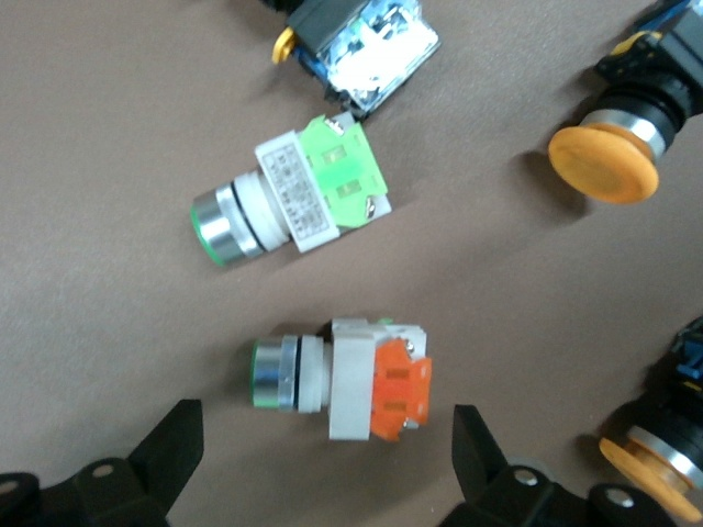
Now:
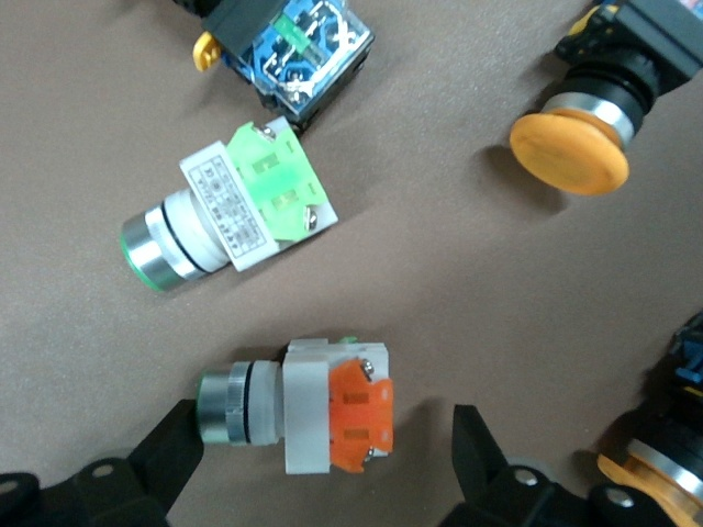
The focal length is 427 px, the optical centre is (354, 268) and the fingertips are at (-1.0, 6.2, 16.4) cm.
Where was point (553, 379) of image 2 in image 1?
[565, 368]
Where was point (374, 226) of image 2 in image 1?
[416, 218]
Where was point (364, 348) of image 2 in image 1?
[403, 330]
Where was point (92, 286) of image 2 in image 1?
[150, 256]
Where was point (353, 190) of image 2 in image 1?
[399, 183]
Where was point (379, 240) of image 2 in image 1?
[420, 231]
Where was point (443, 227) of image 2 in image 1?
[479, 223]
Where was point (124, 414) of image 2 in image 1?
[173, 377]
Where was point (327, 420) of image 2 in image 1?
[371, 392]
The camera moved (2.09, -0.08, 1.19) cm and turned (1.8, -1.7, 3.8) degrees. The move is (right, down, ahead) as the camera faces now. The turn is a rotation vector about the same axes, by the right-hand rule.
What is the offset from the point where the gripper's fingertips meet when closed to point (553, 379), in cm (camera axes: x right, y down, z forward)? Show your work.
In image 1: (565, 368)
Lens distortion: small
Corrected for the turn = (565, 368) rotated by (-1.8, 1.7, -3.8) degrees = (589, 369)
Disparity in x = 589 − 553 = 36 px
Pixels from centre = 589 − 354 = 235 px
Depth = (focal length × move right − pixels from centre × move ahead) / disparity = (427 × 2.09 − 235 × 1.19) / 36 = (892.43 − 279.65) / 36 = 612.78 / 36 = 17.0 cm
Right of the camera = (x − centre x) × depth / focal length = (553 − 354) × 17.0 / 427 = 7.9 cm
Down from the camera = (y − centre y) × depth / focal length = (379 − 268) × 17.0 / 427 = 4.4 cm
From the fingertips = (right, down, depth) − fingertips = (7.9, 4.4, 17.0) − (-1.0, 6.2, 16.4) = (8.9, -1.8, 0.6) cm
Between the fingers? no
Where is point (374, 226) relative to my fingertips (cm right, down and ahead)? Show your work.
In image 1: (416, 218)
Lens distortion: small
Corrected for the turn = (416, 218) rotated by (-1.8, 1.7, -3.8) degrees = (426, 227)
Disparity in x = 426 − 374 = 52 px
Pixels from centre = 426 − 354 = 72 px
Depth = (focal length × move right − pixels from centre × move ahead) / disparity = (427 × 2.09 − 72 × 1.19) / 52 = (892.43 − 85.68) / 52 = 806.75 / 52 = 15.5 cm
Right of the camera = (x − centre x) × depth / focal length = (374 − 354) × 15.5 / 427 = 0.7 cm
Down from the camera = (y − centre y) × depth / focal length = (226 − 268) × 15.5 / 427 = -1.5 cm
From the fingertips = (right, down, depth) − fingertips = (0.7, -1.5, 15.5) − (-1.0, 6.2, 16.4) = (1.7, -7.7, -0.9) cm
Between the fingers? no
